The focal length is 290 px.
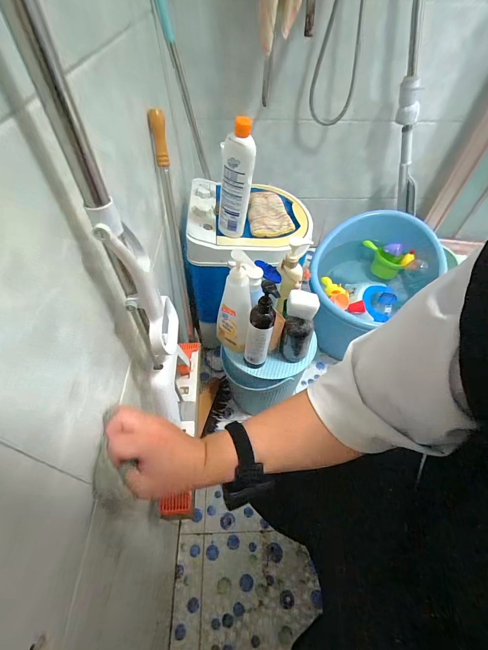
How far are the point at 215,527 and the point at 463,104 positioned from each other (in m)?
1.65

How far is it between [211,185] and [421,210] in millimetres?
1073

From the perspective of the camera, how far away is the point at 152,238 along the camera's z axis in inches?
26.14

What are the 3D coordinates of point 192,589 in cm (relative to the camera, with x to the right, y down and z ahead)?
(-12.4, 63.8, 70.1)

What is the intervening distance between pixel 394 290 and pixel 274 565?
89.7 centimetres

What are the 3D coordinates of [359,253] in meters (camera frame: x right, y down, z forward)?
(0.466, -0.289, 1.175)

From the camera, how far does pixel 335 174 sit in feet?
4.09

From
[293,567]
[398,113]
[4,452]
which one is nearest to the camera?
[4,452]

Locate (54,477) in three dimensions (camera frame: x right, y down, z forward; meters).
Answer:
(-0.162, 0.130, 0.248)

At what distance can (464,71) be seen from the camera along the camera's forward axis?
39.46 inches

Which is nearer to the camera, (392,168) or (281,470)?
(281,470)

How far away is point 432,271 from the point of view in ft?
3.29

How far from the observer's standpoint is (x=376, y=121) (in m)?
1.10

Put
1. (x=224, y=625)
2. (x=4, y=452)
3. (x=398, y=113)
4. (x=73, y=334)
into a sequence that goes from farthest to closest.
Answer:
1. (x=398, y=113)
2. (x=224, y=625)
3. (x=73, y=334)
4. (x=4, y=452)

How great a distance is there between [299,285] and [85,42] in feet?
1.90

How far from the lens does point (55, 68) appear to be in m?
0.20

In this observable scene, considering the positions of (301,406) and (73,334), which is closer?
(73,334)

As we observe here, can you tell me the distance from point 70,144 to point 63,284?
4.44 inches

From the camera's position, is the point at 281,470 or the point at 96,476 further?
the point at 281,470

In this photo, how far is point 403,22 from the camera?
98.2cm

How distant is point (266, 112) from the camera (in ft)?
3.49

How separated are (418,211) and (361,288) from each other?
0.70 metres

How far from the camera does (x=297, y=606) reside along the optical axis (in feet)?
2.24
